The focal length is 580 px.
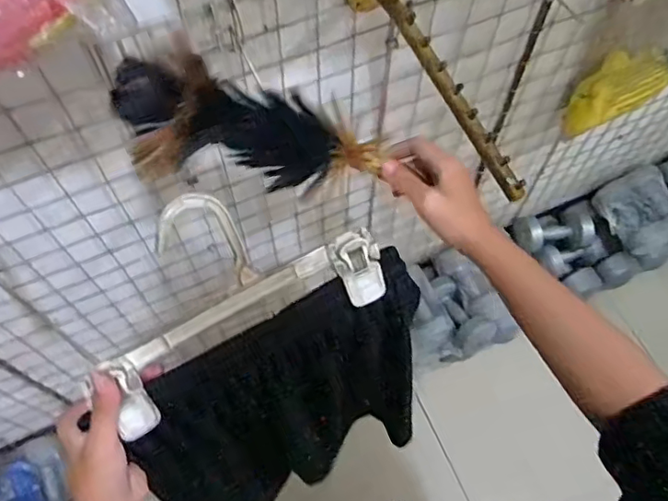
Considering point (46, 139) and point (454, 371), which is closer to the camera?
point (46, 139)

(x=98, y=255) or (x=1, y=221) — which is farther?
(x=98, y=255)

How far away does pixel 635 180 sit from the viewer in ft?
4.981

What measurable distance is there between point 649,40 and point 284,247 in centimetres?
75.2

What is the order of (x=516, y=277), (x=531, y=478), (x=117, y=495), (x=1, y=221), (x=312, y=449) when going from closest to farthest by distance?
1. (x=117, y=495)
2. (x=516, y=277)
3. (x=1, y=221)
4. (x=312, y=449)
5. (x=531, y=478)

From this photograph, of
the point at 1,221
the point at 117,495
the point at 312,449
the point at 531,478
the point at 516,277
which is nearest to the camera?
the point at 117,495

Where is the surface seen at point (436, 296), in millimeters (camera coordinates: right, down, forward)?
(242, 107, 1360)

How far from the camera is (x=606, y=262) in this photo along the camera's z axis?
154.3 cm

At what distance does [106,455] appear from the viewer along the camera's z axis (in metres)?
0.406

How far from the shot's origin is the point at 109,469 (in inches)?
15.98

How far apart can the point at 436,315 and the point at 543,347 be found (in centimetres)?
87.1

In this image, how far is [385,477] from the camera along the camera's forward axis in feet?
4.543

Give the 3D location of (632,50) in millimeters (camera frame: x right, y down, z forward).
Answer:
(530, -356, 1024)

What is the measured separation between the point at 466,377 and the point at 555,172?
523 mm

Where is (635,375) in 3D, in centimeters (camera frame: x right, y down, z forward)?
(23.6, 9.8, 45.1)

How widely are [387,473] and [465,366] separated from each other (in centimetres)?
32.2

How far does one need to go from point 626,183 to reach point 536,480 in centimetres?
78.7

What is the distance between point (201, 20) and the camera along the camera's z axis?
1.951 ft

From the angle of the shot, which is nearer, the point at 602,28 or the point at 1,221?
the point at 1,221

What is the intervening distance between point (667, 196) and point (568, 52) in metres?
0.754

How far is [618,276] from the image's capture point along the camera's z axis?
155.4 cm

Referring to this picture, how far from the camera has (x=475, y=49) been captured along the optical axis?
821mm

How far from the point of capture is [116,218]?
0.812 m
